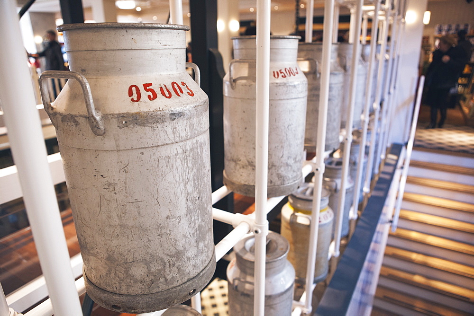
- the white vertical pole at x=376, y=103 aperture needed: 0.04 m
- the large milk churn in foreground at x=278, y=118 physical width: 0.26 m
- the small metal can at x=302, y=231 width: 0.24 m
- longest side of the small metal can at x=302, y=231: 0.49 m
